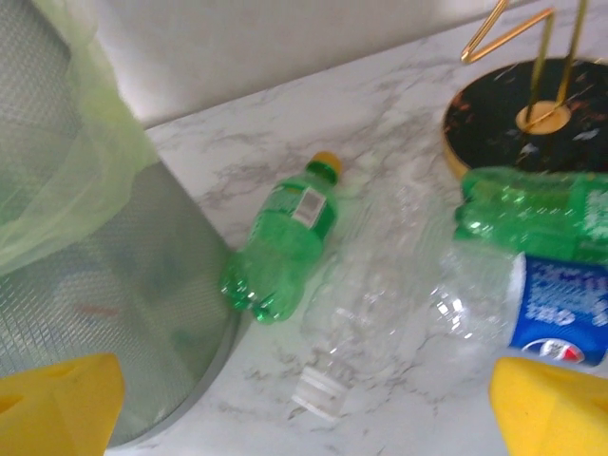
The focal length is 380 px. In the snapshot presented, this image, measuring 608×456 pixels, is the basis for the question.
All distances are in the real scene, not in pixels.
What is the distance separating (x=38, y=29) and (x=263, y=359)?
240mm

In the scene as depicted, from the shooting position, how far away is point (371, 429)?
0.237 meters

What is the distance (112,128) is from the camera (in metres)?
0.170

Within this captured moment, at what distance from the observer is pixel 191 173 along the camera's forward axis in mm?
446

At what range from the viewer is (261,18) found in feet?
1.413

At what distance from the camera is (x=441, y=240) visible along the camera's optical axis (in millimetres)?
287

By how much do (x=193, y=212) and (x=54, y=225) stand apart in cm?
13.3

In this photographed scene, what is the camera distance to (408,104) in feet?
1.270

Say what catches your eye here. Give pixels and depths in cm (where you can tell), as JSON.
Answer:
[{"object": "blue-labelled bottle", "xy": [557, 313], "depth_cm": 19.0}, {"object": "crushed green bottle", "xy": [533, 214], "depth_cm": 22.5}, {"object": "stand", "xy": [504, 114], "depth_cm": 31.3}, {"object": "clear bottle", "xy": [367, 304]}]

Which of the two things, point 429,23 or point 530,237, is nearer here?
point 530,237

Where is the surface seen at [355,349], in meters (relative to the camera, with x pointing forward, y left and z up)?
(0.262, -0.036, -0.083)

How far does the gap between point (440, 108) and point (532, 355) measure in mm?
245

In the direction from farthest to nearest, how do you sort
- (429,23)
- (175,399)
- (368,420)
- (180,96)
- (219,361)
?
(180,96) → (429,23) → (219,361) → (175,399) → (368,420)

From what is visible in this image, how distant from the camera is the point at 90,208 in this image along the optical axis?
0.539 feet

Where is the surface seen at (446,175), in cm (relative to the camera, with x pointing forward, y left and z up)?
(32.5, -12.4, 4.9)

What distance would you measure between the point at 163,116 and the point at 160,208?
356mm

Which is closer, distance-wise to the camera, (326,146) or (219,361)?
(219,361)

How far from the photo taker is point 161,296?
0.757 feet
